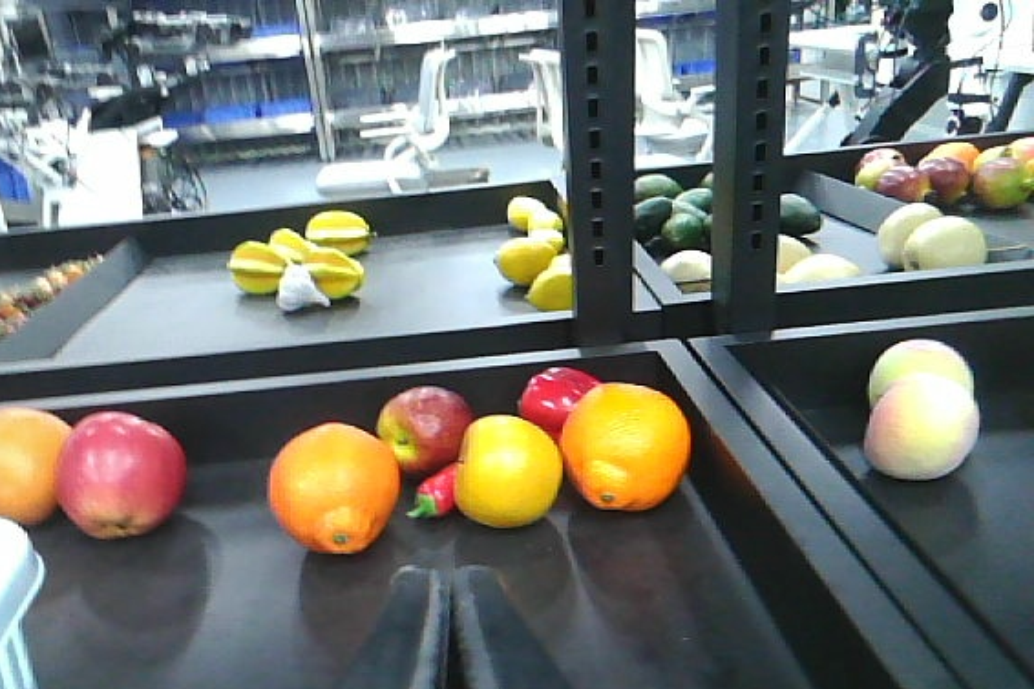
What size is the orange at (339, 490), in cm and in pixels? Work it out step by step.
Physical size ≈ 9.1 cm
Endpoints: (274, 458), (390, 516)
Size in pixels = sqrt((390 - 274)^2 + (516 - 458)^2) = 130 px
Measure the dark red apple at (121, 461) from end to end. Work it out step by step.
Physical size ≈ 9.3 cm
Endpoints: (121, 412), (121, 536)
Size in pixels = 536 - 412 = 124 px
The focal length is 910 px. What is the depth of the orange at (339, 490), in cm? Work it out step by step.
Distance = focal length * physical size / size in pixels = 910 * 9.1 / 130 = 63.7 cm
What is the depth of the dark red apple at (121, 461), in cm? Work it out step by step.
Distance = focal length * physical size / size in pixels = 910 * 9.3 / 124 = 68.2 cm
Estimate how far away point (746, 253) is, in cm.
77.4
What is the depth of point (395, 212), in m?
1.497
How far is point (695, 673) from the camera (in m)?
0.505
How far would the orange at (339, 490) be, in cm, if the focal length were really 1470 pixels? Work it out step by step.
Distance = focal length * physical size / size in pixels = 1470 * 9.1 / 130 = 102.9 cm
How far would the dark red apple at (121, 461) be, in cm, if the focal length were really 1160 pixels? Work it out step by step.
Distance = focal length * physical size / size in pixels = 1160 * 9.3 / 124 = 87.0 cm
